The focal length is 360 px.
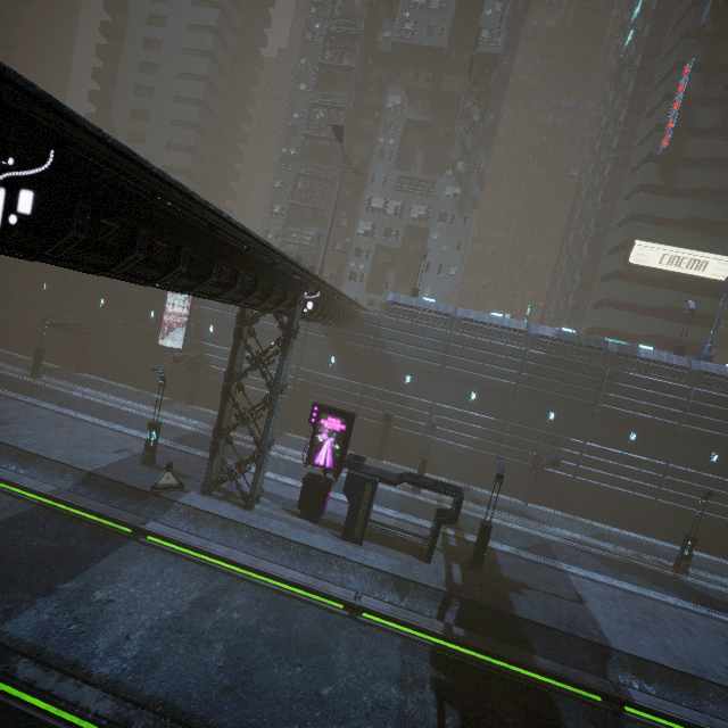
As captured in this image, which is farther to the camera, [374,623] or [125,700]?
[374,623]

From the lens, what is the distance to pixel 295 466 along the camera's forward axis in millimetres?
25422

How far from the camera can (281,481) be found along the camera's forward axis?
74.5 ft

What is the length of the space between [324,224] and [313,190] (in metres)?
4.02

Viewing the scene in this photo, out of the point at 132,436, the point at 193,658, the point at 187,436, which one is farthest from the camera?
the point at 187,436

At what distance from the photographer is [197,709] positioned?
10188 millimetres

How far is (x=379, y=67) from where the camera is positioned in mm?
43531

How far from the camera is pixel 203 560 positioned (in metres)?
15.6

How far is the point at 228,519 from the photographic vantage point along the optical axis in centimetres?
1758

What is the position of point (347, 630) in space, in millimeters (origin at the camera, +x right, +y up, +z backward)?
(-637, -10299, -14055)

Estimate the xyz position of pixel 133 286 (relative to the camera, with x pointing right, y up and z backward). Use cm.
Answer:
(-2159, 730, -3412)

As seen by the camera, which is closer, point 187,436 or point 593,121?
point 187,436

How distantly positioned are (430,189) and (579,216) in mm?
22273

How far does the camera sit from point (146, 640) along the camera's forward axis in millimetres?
11773

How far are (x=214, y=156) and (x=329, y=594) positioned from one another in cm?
5768

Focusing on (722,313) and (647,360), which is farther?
(722,313)

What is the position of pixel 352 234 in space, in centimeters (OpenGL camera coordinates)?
(-147, 1593, -4491)

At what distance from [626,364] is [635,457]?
7.16 metres

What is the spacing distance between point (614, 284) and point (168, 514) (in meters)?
43.9

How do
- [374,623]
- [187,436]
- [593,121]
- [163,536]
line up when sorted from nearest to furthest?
[374,623]
[163,536]
[187,436]
[593,121]

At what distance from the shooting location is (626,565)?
22.5 metres

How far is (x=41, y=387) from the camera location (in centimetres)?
2902

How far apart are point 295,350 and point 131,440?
45.4 ft
